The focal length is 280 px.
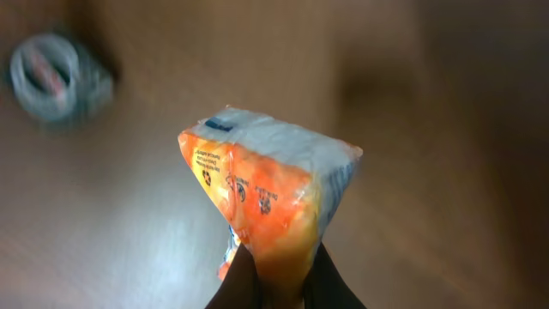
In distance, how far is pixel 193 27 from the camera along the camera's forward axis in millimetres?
239

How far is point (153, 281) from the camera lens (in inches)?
9.47

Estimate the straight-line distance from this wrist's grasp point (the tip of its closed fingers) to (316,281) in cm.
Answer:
3.3

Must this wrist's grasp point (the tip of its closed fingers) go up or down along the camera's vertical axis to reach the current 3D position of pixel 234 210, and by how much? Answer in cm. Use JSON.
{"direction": "up", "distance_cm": 1.8}

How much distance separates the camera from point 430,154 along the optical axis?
229mm

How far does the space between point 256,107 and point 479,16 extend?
19.8 centimetres

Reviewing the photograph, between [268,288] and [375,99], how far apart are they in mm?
197

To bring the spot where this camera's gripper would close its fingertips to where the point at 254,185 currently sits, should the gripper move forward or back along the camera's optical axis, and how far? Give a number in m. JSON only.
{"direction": "back", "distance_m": 0.020}

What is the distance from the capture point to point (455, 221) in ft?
0.75

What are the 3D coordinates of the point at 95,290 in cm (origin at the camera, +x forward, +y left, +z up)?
(24.3, 15.6, -12.1)

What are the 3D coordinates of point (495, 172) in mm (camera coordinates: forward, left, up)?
(227, -184, -15)

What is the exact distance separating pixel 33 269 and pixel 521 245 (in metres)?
0.42

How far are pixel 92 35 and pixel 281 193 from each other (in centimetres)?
26.3

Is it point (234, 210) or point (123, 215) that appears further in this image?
point (123, 215)

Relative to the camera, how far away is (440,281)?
0.23m

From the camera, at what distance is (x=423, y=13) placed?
22.9cm

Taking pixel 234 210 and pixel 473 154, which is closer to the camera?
pixel 234 210

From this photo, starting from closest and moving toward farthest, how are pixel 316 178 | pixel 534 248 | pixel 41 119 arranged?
pixel 316 178
pixel 534 248
pixel 41 119

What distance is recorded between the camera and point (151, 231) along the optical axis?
241 millimetres

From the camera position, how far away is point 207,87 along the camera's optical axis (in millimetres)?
238

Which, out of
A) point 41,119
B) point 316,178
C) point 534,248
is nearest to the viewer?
point 316,178

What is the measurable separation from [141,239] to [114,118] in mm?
108

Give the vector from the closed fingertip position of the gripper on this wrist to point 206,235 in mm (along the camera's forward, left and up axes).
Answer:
(143, 56, -36)

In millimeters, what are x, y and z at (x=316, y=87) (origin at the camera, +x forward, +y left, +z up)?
(234, -38, 56)

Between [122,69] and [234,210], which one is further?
[122,69]

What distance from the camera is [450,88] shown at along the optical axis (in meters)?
0.23

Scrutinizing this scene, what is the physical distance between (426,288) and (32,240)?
0.34 meters
